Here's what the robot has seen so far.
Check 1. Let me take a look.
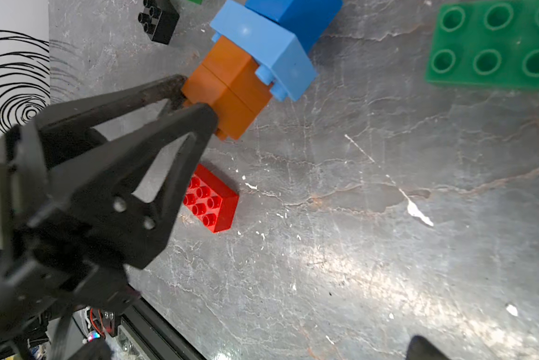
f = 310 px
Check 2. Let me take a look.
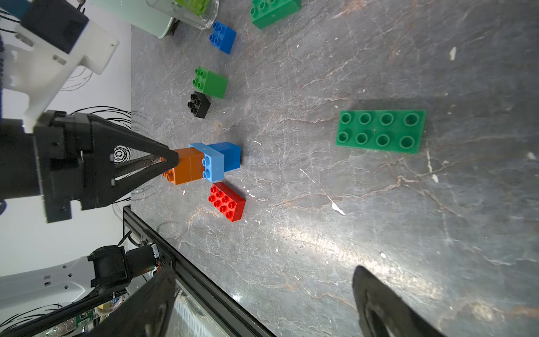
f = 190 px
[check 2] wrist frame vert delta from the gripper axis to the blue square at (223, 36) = up: 5.0 inches
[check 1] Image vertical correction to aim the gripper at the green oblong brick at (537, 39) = up
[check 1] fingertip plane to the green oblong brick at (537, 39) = 2.6 inches
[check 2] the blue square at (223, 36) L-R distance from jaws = left: 2.5 inches
